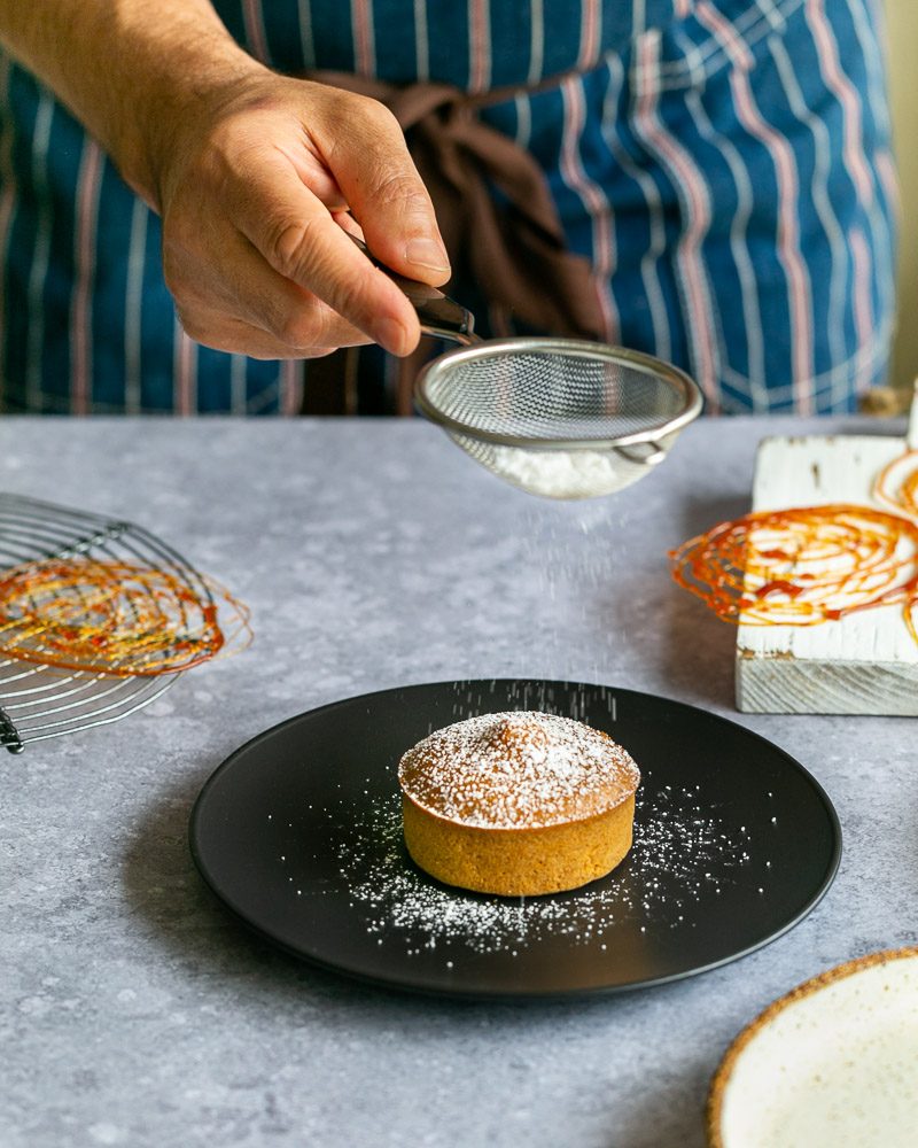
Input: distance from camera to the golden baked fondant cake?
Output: About 68.9cm
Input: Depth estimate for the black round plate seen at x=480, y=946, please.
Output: About 64.8cm
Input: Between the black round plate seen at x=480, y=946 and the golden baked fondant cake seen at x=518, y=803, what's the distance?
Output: About 5.7cm
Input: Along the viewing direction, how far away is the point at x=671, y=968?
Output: About 62.9cm
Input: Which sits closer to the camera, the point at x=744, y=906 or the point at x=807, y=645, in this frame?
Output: The point at x=744, y=906
